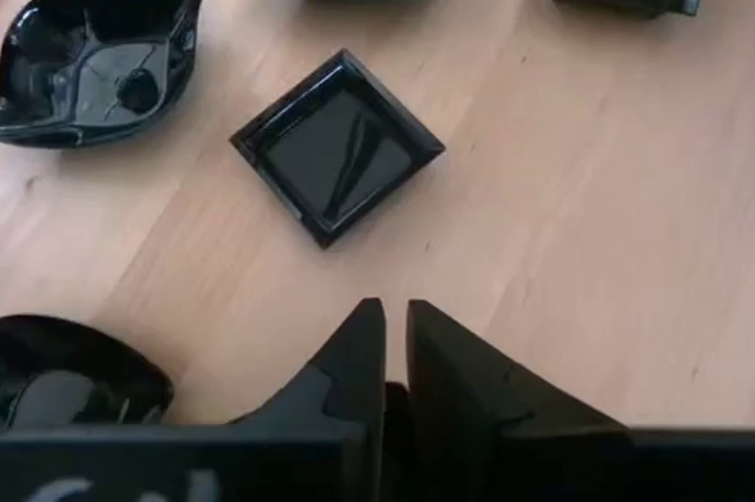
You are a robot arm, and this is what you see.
The lateral shift required before the jaws line up with the rounded plate at (20,392) is 12.7 cm to the left.
The fingertips would draw level with the square plate at (340,144) after a forward move of 11.6 cm.
The arm's lateral step to align the jaws with the square plate at (340,144) is 1.1 cm to the left.
Relative to the gripper, the leaf-shaped plate at (97,55) is on the left.
